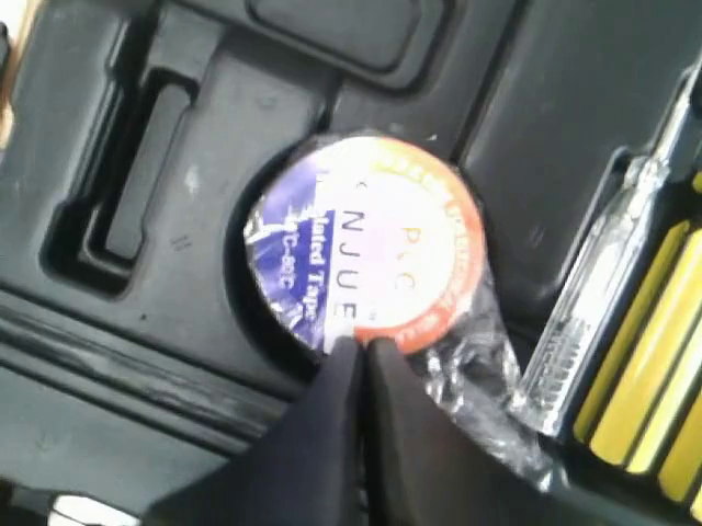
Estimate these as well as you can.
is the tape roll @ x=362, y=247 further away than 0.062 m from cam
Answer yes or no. yes
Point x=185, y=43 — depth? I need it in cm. Its depth is about 12.1 cm.
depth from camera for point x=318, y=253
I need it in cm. 11.7 cm.
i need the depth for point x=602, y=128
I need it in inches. That's 4.8 in.
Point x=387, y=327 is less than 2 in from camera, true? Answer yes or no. no
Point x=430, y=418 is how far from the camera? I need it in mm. 83 mm, roughly.
